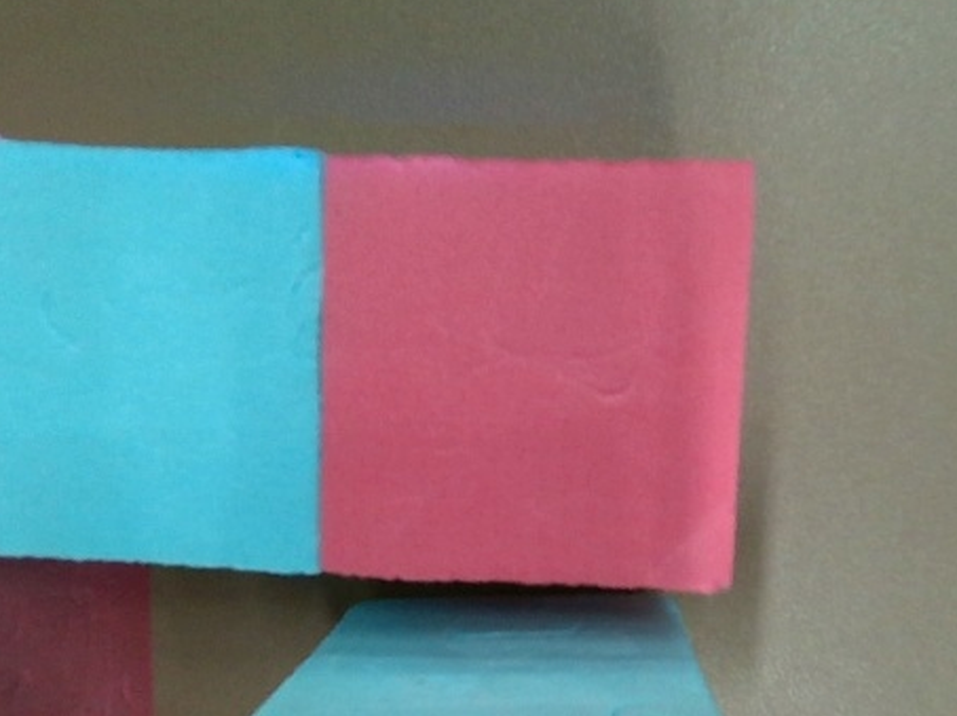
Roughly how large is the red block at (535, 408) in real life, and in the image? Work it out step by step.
True size ≈ 5.7 cm
Opposite edges: (532, 583), (540, 163)
Size in pixels = √((540 − 532)² + (583 − 163)²) = 420 px
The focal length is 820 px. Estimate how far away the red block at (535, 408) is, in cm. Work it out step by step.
Distance = focal length × true size ÷ size in pixels = 820 × 5.7 ÷ 420 = 11.1 cm
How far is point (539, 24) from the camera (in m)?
0.167
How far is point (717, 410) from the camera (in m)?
0.111
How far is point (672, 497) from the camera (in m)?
0.112
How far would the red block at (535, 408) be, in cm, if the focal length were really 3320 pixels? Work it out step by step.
Distance = focal length × true size ÷ size in pixels = 3320 × 5.7 ÷ 420 = 45.1 cm
